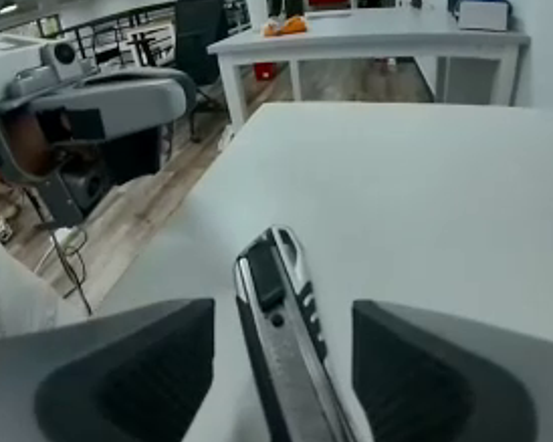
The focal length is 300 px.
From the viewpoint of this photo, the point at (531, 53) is 0.61 metres away.
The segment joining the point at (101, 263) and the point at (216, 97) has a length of 2.04 metres.
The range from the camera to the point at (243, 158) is 0.27 metres.
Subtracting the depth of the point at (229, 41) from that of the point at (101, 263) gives 0.41 metres.
